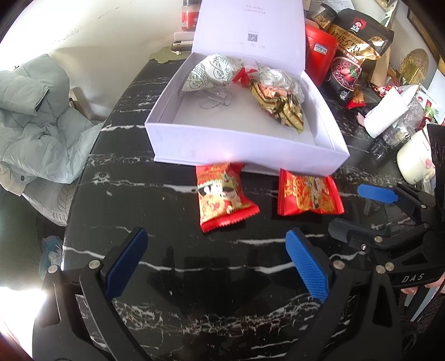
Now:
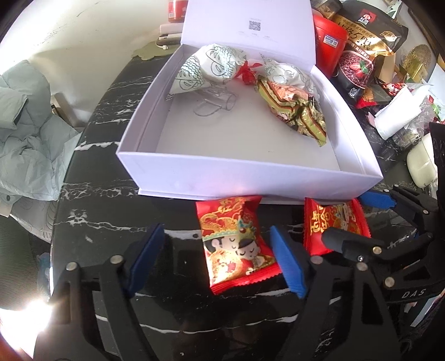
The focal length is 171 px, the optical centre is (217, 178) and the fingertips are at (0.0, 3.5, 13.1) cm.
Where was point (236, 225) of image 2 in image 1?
[222, 176]
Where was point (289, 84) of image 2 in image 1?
[275, 85]
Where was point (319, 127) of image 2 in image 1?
[297, 118]
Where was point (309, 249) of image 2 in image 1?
[282, 209]
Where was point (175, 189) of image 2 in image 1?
[181, 155]
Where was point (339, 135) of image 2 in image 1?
[318, 126]
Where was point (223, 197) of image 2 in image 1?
[216, 163]
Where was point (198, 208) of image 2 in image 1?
[197, 170]
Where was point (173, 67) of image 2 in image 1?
[186, 70]
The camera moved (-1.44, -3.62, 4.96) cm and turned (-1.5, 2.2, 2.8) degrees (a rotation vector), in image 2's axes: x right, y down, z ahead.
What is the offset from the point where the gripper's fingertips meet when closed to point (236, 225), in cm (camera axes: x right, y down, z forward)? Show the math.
Same point in image 1: (222, 176)
Lens distortion: small
Corrected for the turn = (222, 176) rotated by (1.5, -2.2, -2.8) degrees = (215, 171)
Shift in y = 171 − 225 = -54 px
Pixels from centre = 171 − 178 = -7 px
Depth = (focal length × move down − pixels from centre × move ahead) / shift = (171 × (-3.62) − (-7) × 4.96) / (-54) = (-619.02 − (-34.72)) / (-54) = -584.3 / (-54) = 10.8 cm
Right of the camera ≈ 1.3 cm
Down from the camera ≈ 3.1 cm
From the fingertips = (right, down, depth) − fingertips = (1.3, 3.1, 10.8) − (0.0, 3.5, 13.1) = (1.3, -0.4, -2.3) cm
If I closed now, would that point be between the fingertips? yes
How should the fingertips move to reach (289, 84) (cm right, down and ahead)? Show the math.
Same point in image 1: (275, 85)
Lens distortion: too large to triangulate
Depth by eye ≈ 17.2 cm
Right of the camera ≈ 8.7 cm
Down from the camera ≈ -11.3 cm
From the fingertips = (right, down, depth) − fingertips = (8.7, -11.3, 17.2) − (0.0, 3.5, 13.1) = (8.7, -14.8, 4.1) cm
If I closed now, would that point be between the fingertips? no
